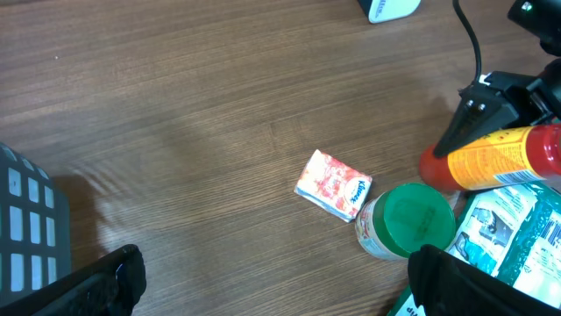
the small red-and-white tissue packet side relative to gripper (left/right)	Right.
the printed label at (x=487, y=163) left-right relation to gripper	Right.
range to the printed label at (x=487, y=163)	26.6 centimeters.
sensor-to-small red-and-white tissue packet distance	31.6 centimeters.
